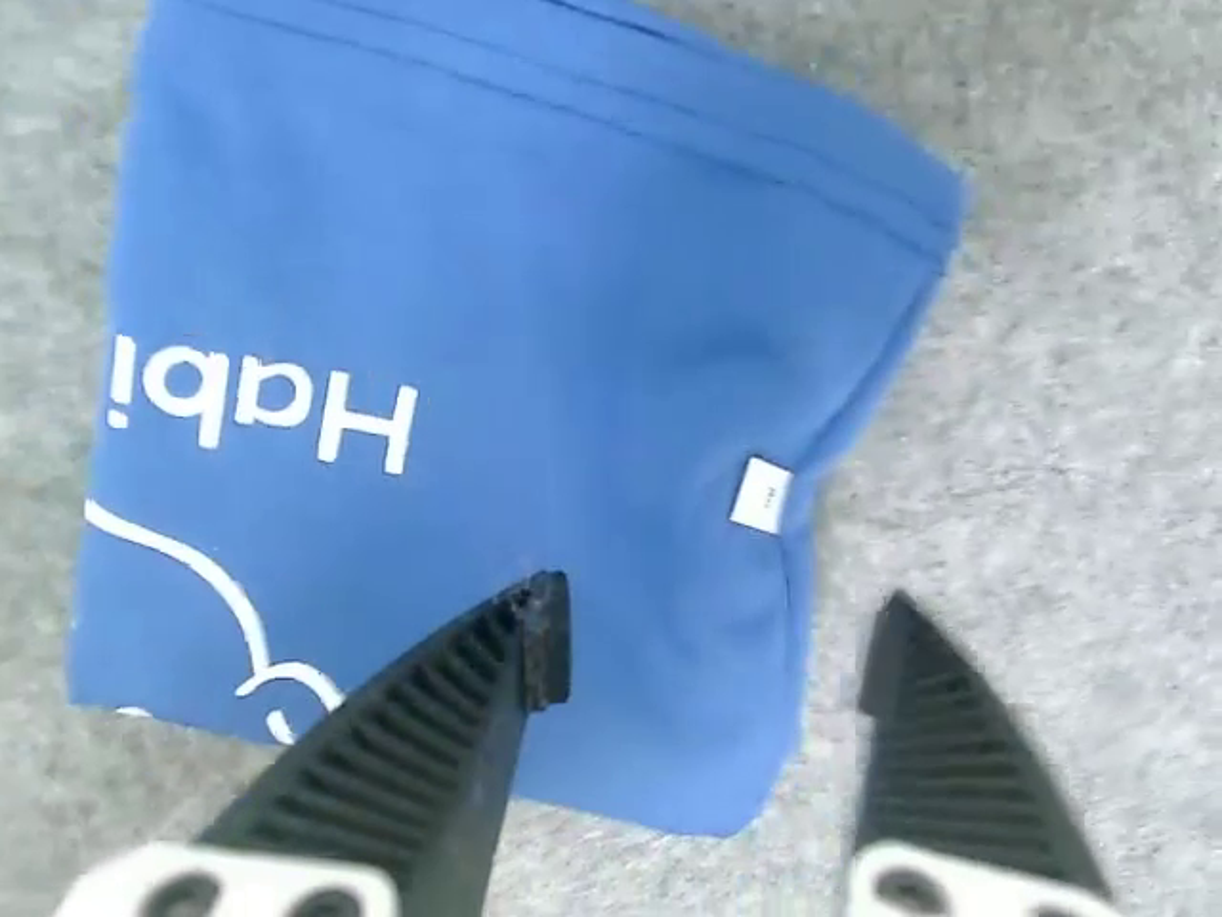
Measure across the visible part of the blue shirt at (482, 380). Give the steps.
Real size ≈ 14.6 cm
Edges: (108, 298), (835, 457)
Size in pixels = sqrt((835 - 108)^2 + (457 - 298)^2) = 744 px
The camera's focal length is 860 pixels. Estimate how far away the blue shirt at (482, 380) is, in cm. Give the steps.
Depth = focal length * real size / size in pixels = 860 * 14.6 / 744 = 16.9 cm
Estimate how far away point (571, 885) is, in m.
0.232
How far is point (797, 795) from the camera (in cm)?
23.2
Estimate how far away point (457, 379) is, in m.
0.172
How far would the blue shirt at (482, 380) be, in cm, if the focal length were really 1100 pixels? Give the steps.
Depth = focal length * real size / size in pixels = 1100 * 14.6 / 744 = 21.6 cm
